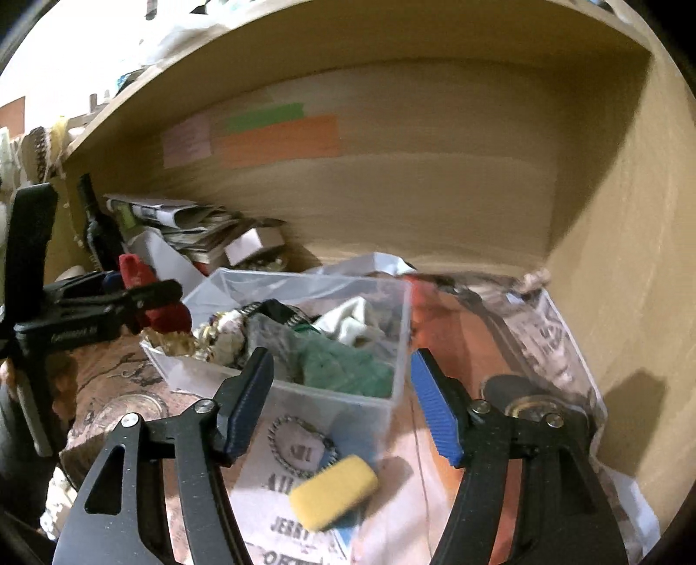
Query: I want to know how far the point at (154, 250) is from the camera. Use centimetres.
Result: 36.0 cm.
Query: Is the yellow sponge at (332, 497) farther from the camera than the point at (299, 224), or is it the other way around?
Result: The point at (299, 224).
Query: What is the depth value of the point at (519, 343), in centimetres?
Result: 27.2 cm.
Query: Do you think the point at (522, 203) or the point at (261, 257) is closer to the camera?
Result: The point at (522, 203).
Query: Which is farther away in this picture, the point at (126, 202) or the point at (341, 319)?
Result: The point at (126, 202).
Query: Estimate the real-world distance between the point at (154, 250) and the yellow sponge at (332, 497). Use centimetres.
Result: 42.4 cm.
